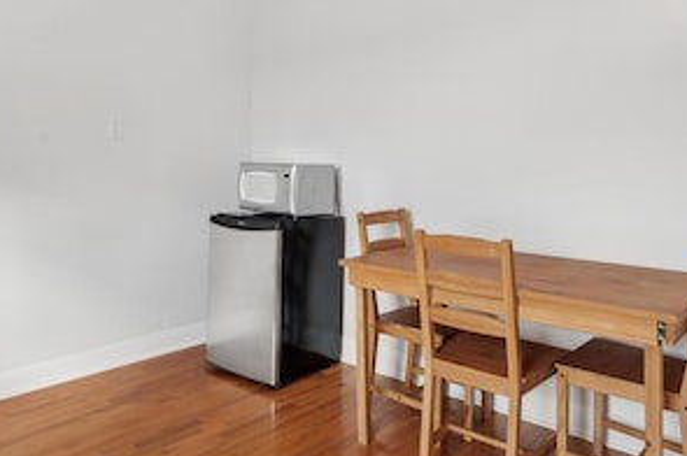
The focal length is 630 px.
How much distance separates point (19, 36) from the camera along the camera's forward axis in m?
2.89

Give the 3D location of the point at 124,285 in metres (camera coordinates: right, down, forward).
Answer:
(-1.20, 0.30, 3.44)

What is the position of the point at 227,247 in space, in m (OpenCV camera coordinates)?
(-0.62, 0.09, 3.34)

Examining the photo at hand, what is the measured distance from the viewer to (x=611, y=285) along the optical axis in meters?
2.22

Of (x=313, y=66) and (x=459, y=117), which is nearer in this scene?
(x=459, y=117)

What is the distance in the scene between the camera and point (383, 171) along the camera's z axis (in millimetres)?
3297

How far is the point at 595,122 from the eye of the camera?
2.56 m

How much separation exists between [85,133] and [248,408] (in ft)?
5.27

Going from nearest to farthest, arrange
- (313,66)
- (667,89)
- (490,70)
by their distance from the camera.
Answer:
(667,89) → (490,70) → (313,66)

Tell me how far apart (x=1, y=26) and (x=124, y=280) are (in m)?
1.44

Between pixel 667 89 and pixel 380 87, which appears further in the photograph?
pixel 380 87

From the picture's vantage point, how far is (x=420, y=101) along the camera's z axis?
3.10 metres

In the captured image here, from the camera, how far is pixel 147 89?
3.43 metres

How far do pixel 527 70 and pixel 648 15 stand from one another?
0.51 m

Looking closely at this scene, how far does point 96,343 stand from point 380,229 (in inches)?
63.6

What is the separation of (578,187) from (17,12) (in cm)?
268

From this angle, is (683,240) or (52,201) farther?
(52,201)

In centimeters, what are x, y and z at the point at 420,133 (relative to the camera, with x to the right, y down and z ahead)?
(37, -48, 312)

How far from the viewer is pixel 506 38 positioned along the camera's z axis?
9.09 feet

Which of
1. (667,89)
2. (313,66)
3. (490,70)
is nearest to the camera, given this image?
(667,89)

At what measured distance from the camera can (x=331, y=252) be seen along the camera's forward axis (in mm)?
3420

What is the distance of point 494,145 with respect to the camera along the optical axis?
286 cm

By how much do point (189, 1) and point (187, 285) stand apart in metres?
1.68
